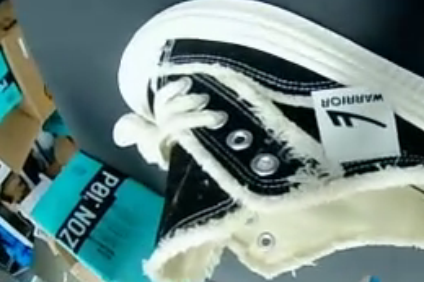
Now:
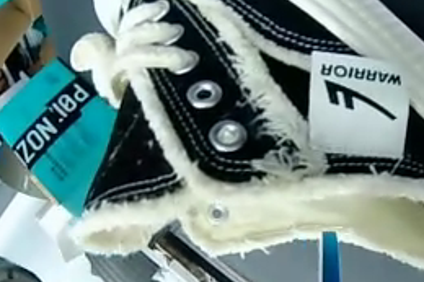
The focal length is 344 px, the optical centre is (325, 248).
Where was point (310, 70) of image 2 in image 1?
[313, 106]
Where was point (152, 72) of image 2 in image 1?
[194, 131]
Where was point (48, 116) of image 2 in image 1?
[84, 204]
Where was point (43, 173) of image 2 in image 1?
[90, 256]
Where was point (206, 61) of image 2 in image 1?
[233, 116]
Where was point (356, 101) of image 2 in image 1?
[353, 120]
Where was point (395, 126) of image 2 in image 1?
[388, 131]
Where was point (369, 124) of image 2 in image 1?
[367, 135]
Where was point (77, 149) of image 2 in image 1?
[118, 229]
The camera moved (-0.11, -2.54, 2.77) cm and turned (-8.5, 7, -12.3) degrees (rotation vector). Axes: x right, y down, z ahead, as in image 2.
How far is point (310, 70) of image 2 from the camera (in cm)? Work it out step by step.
Same point in image 1: (313, 106)
Lens distortion: too large to triangulate
Estimated depth ~ 10.8 cm
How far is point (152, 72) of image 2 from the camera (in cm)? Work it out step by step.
Same point in image 1: (194, 131)
Lens distortion: too large to triangulate
Estimated depth ~ 9.7 cm
